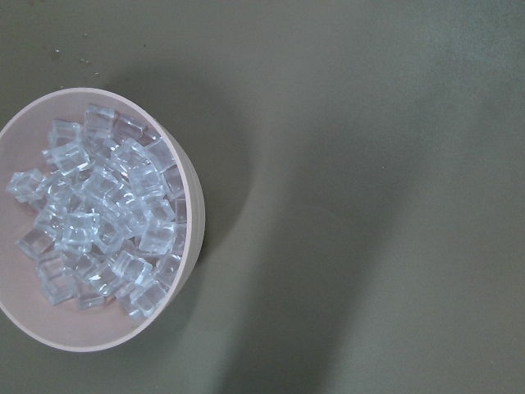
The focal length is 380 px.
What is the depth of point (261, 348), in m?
0.342
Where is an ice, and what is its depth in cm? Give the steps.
Position in the image: (37, 241)
Edge pixels: (24, 253), (44, 233)
Apparent size = sqrt((44 - 24)^2 + (253 - 233)^2) = 28 px
Real size: about 2.6 cm
Depth = focal length * real size / apparent size = 380 * 2.6 / 28 = 35.3 cm
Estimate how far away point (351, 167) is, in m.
0.324
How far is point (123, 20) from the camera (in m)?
0.390
